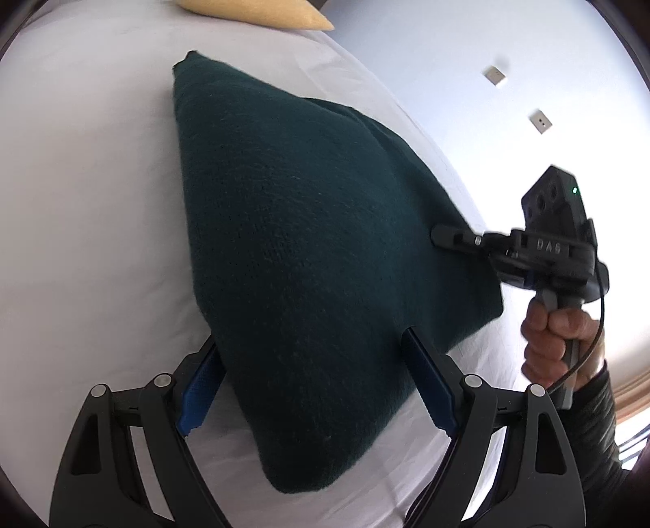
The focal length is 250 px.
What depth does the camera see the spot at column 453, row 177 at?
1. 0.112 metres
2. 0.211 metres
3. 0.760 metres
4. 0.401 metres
4

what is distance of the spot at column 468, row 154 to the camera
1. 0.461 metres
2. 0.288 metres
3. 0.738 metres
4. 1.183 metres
4

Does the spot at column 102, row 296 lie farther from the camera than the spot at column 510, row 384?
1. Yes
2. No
2

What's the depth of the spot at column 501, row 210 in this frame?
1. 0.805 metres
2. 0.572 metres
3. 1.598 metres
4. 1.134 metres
4

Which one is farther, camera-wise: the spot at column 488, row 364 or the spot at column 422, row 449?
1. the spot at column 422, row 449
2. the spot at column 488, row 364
2

